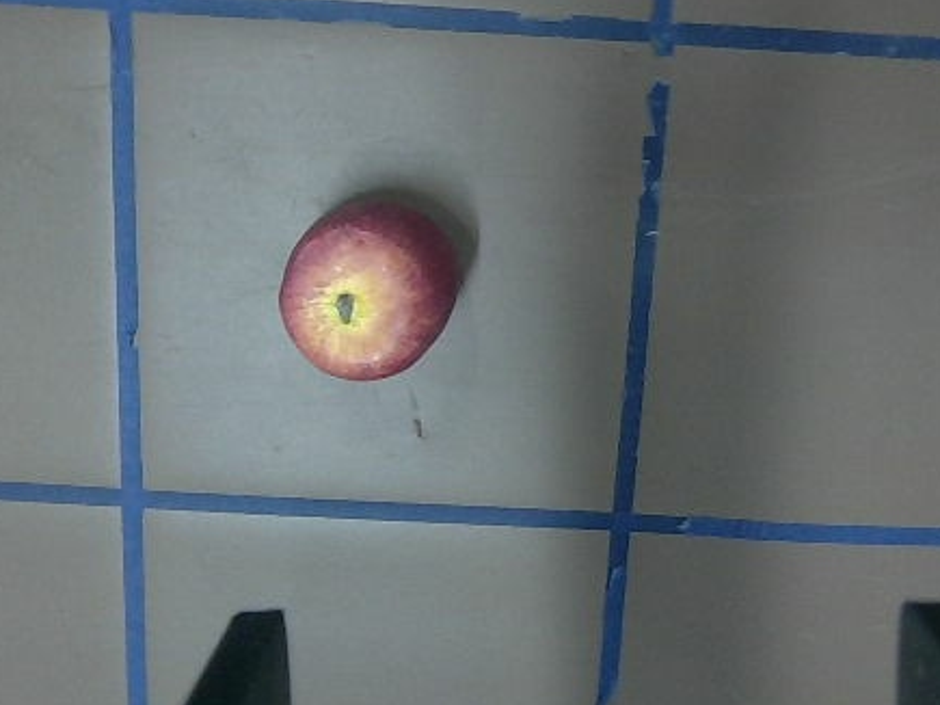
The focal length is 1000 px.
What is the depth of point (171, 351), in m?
0.472
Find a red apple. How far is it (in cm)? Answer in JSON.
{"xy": [370, 280], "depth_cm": 40.6}
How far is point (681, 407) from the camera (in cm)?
48.2
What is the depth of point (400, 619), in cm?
50.6
